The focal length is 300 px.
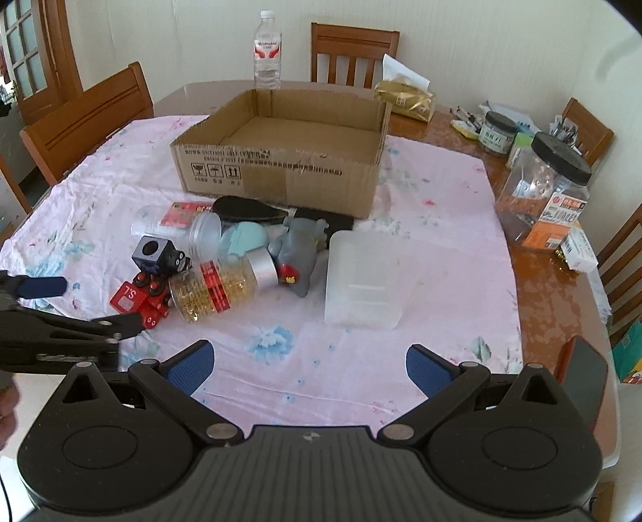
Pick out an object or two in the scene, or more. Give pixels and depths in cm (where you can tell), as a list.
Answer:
- bead jar [216,289]: 23.5 cm
- clear tub [361,277]
- empty box [281,160]: 30.0 cm

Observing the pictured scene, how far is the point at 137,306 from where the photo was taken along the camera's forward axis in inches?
9.26

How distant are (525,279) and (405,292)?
0.566 feet

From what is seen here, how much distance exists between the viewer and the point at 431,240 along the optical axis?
32.8cm

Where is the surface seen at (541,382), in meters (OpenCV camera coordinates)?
(0.070, 0.032, 0.066)

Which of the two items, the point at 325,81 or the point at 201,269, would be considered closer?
the point at 201,269

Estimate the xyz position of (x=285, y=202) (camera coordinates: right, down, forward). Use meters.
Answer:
(-0.029, -0.086, 0.345)

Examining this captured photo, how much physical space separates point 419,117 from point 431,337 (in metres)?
0.503

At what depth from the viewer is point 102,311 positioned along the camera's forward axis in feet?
0.848

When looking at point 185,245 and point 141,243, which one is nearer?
point 141,243

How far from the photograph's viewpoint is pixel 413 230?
335mm

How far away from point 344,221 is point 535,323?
0.826ft

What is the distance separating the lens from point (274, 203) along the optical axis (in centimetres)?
35.4

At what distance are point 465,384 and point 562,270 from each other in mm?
391

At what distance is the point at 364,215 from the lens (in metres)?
0.332

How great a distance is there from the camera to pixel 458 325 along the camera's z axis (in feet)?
0.854

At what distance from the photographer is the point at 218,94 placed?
63.5cm

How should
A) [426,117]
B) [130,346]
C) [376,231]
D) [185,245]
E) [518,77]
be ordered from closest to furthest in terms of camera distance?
1. [130,346]
2. [185,245]
3. [376,231]
4. [426,117]
5. [518,77]
